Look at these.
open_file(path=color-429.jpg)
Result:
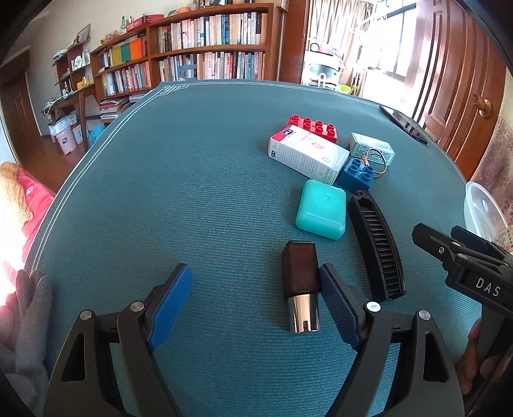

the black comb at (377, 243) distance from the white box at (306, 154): 10 cm
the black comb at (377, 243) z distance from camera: 13 cm
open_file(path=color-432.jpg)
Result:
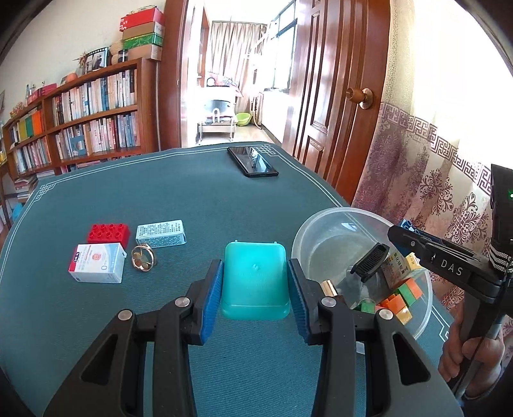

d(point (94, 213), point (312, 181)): 46 cm
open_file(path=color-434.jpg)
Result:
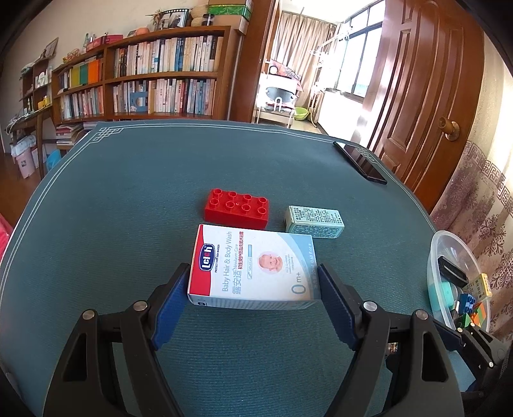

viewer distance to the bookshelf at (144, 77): 79 cm
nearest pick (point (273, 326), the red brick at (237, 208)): Point (273, 326)
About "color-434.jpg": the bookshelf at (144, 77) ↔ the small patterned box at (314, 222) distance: 119 cm
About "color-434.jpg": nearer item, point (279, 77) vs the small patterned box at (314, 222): The small patterned box at (314, 222)
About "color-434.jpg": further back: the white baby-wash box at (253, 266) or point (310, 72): Point (310, 72)
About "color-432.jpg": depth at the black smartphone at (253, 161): 46 cm
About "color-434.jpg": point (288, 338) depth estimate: 13 cm
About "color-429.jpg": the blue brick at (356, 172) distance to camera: 17 cm
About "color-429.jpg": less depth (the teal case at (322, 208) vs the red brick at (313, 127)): The teal case
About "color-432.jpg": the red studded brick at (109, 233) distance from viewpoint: 22 cm
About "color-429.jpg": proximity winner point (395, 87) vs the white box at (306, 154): The white box at (306, 154)
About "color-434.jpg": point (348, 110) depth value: 257 cm
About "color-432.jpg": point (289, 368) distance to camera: 15 cm
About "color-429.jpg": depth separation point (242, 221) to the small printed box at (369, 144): 5 cm
